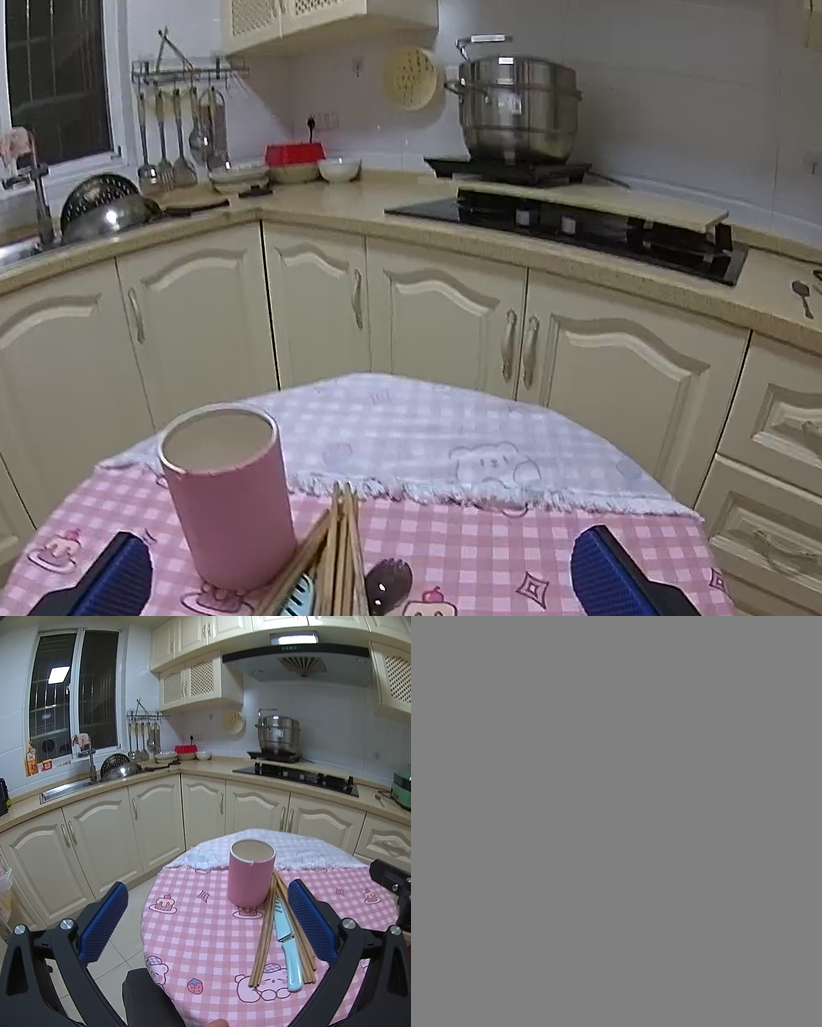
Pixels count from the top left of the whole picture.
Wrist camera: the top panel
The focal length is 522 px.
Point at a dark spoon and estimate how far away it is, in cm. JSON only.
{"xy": [379, 601], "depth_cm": 33.4}
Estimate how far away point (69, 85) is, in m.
1.354
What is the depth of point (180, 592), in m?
0.341
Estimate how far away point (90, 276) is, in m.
1.088
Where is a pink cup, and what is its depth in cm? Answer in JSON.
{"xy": [229, 508], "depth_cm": 30.9}
